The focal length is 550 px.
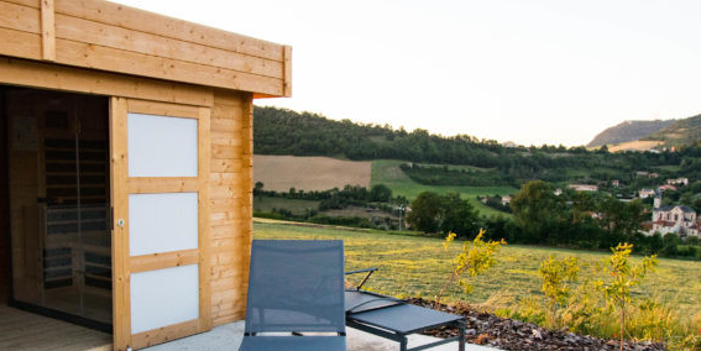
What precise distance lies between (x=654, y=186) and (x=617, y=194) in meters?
8.55

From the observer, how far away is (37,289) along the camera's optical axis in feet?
19.4

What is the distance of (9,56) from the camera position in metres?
3.76

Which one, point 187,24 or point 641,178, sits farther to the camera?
point 641,178

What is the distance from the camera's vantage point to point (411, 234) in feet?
100

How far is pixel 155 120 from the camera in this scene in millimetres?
4748

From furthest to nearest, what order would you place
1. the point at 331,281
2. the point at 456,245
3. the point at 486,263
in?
the point at 456,245
the point at 486,263
the point at 331,281

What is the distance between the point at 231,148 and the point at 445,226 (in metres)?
26.9

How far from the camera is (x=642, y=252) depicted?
2805 centimetres

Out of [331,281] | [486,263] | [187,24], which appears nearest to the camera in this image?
[331,281]

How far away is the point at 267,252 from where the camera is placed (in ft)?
13.4

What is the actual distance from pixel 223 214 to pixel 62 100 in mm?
2562

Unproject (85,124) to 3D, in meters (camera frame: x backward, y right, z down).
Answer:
(-6.55, -3.02, -0.56)

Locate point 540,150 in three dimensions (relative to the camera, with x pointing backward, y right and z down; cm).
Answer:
(-4454, 1545, -195)

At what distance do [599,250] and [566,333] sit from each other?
25.2 metres

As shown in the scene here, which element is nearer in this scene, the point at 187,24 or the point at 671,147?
the point at 187,24

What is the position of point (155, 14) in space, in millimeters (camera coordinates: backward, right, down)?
(-4535, -1521, -1242)

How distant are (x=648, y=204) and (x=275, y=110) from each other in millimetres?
23344

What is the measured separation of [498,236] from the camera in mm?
27959

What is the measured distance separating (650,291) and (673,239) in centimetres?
1487

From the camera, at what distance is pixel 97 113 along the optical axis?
6.52 metres

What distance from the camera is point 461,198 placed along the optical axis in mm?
35816

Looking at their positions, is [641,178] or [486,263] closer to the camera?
[486,263]
